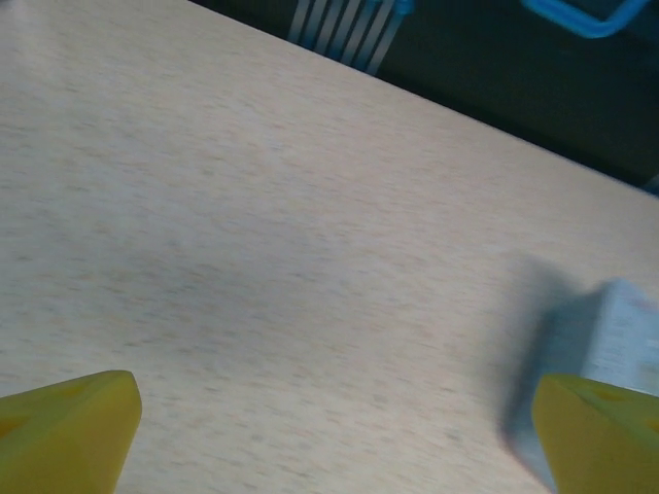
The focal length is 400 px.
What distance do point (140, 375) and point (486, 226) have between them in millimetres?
369

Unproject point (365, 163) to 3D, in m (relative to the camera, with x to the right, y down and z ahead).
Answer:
(0.038, -0.089, 0.429)

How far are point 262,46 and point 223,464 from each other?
0.44 meters

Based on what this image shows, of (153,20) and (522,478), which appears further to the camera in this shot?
(153,20)

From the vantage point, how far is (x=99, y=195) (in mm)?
303

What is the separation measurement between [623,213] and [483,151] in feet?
0.80

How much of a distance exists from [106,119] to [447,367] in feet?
1.17

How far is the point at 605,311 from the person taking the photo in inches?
12.78

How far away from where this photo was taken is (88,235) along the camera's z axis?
11.18 inches

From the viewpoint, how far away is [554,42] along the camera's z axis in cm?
49.0

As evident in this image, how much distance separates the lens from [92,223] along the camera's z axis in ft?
0.95

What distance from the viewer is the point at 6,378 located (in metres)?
0.23

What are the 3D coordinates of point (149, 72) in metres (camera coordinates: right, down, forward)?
(-0.175, -0.170, 0.387)

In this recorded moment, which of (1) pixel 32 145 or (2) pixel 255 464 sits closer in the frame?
(2) pixel 255 464

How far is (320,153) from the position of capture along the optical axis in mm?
412

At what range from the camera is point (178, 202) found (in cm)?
32.4

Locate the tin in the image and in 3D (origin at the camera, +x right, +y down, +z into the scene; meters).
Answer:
[607,334], at (0.218, 0.069, 0.311)

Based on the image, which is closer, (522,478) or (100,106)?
(522,478)
